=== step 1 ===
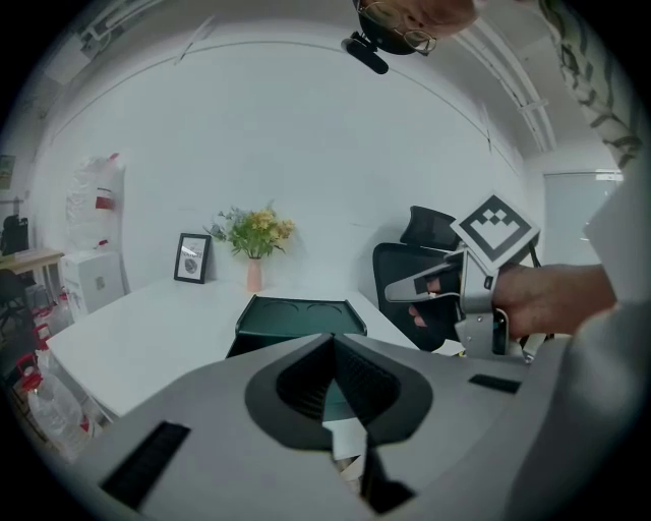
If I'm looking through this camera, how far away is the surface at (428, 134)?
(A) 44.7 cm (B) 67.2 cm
B
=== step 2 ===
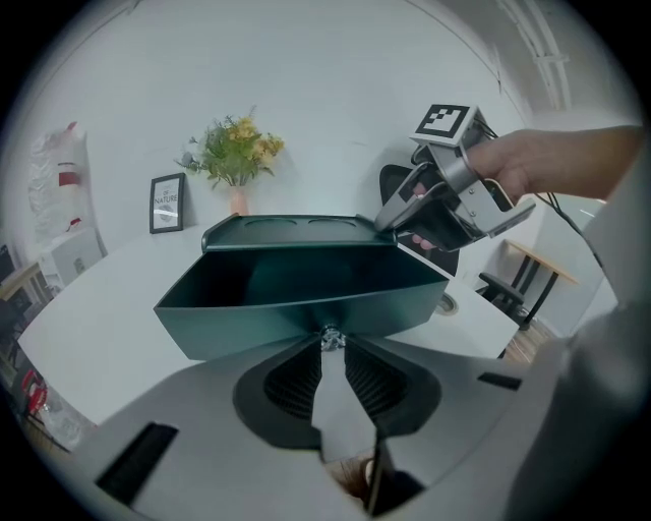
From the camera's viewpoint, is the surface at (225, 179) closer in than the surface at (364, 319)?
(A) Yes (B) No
B
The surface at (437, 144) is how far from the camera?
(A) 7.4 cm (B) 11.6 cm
B
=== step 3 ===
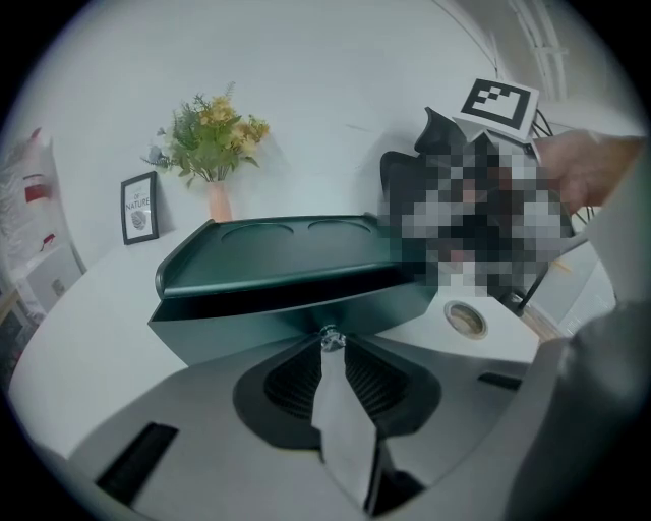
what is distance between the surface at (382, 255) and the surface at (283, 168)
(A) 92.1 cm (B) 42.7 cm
B
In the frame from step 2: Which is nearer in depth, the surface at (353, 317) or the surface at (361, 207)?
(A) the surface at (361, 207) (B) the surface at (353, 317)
B
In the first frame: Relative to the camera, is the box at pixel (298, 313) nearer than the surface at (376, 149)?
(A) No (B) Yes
B
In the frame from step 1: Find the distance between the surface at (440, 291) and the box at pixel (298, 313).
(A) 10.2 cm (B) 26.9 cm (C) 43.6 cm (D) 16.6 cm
B
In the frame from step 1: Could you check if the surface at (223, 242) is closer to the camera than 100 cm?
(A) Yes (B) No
A
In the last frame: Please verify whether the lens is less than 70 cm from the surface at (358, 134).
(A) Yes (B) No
A
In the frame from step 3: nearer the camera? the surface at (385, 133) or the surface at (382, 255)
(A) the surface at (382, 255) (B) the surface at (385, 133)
A
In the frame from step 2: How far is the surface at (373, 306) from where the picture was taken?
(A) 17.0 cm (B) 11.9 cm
B
